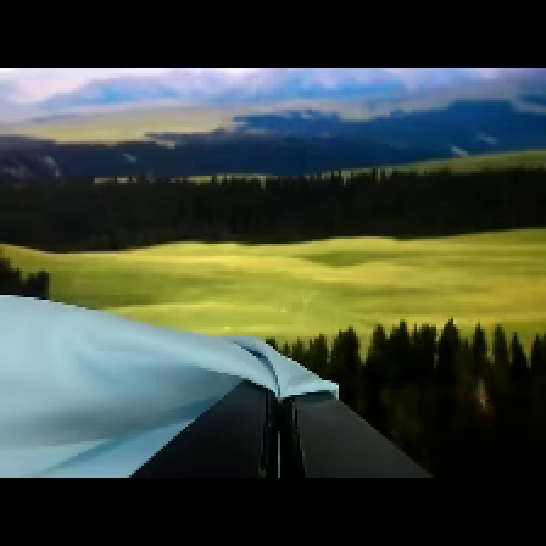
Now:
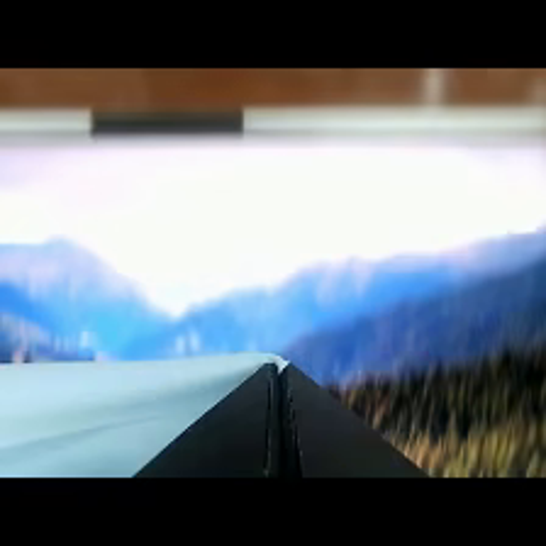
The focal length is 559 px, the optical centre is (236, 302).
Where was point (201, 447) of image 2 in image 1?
on the gripper
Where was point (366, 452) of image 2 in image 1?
on the gripper
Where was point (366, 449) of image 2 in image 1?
on the gripper
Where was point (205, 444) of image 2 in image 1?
on the gripper
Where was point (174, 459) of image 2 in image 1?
on the gripper
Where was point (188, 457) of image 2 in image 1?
on the gripper
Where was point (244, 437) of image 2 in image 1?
on the gripper
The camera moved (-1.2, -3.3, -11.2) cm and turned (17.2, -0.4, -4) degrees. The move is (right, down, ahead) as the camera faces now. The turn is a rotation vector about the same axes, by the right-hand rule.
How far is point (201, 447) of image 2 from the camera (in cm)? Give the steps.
Same point in image 1: it moves with the camera, so can't triangulate
Depth by eye: about 11.4 cm
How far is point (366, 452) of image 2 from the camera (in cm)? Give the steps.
Same point in image 1: it moves with the camera, so can't triangulate
Depth by eye: about 11.4 cm
